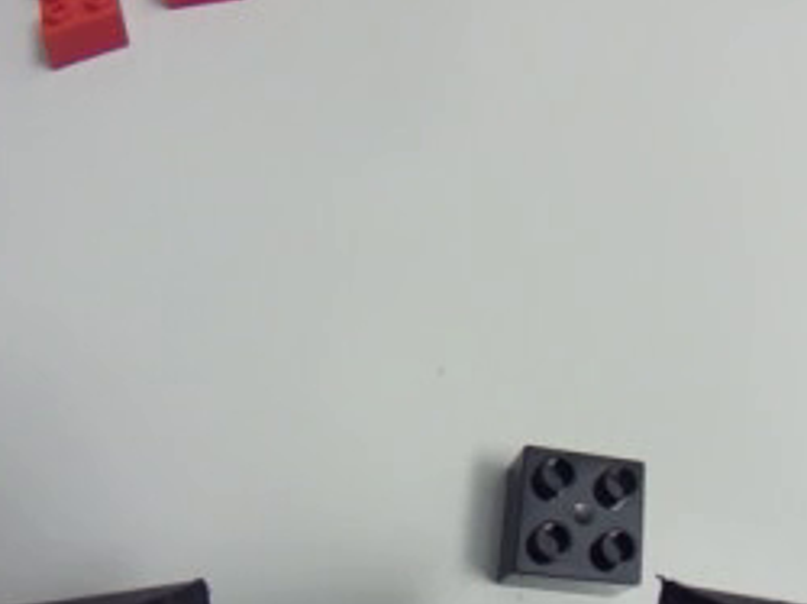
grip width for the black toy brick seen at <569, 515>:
0.03 metres.
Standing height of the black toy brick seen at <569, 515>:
0.02 metres.
